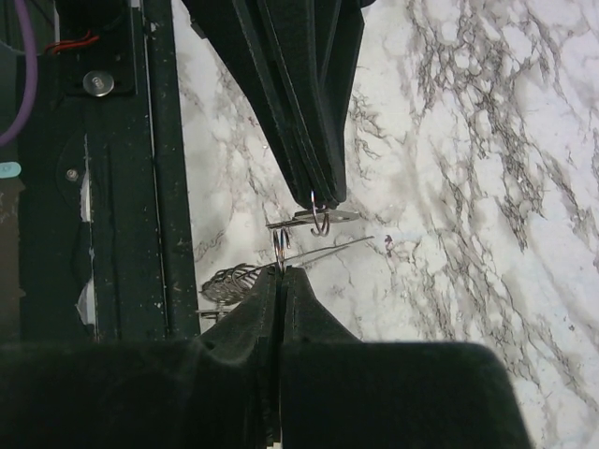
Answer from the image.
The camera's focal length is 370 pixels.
Q1. Which one is less deep in the scene, the spot at pixel [51, 404] or the spot at pixel [224, 95]?
A1. The spot at pixel [51, 404].

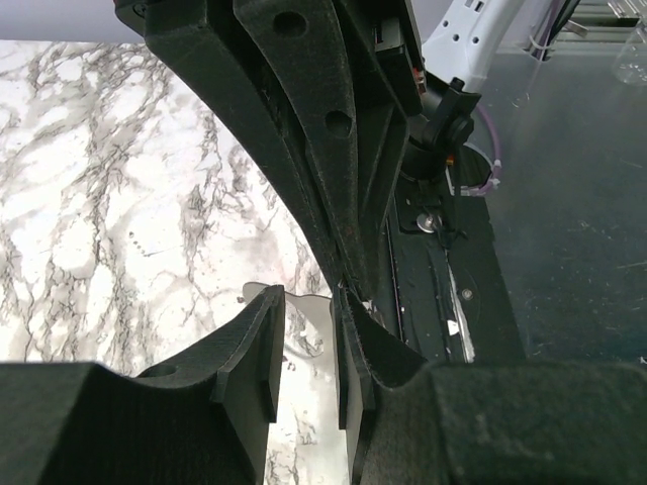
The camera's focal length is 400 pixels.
Q2. Which one is less deep in the scene, the spot at pixel [67, 325] or the spot at pixel [75, 366]?
A2. The spot at pixel [75, 366].

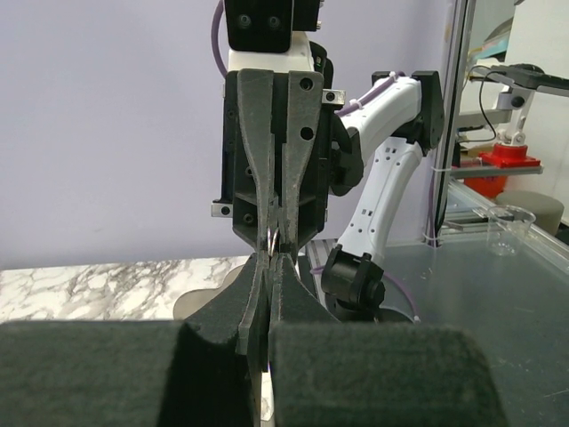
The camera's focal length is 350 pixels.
Q3. Which one is less deep in the scene, the spot at pixel [287, 120] or the spot at pixel [276, 316]?
A3. The spot at pixel [276, 316].

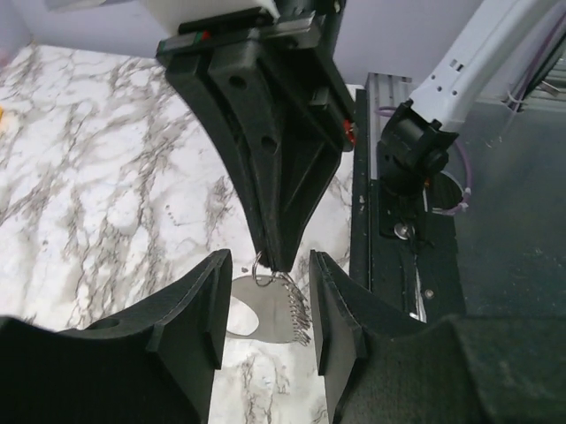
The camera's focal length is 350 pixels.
Q4. Which one is less deep in the scene, the spot at pixel [48, 210] or the spot at pixel [374, 152]?
A4. The spot at pixel [48, 210].

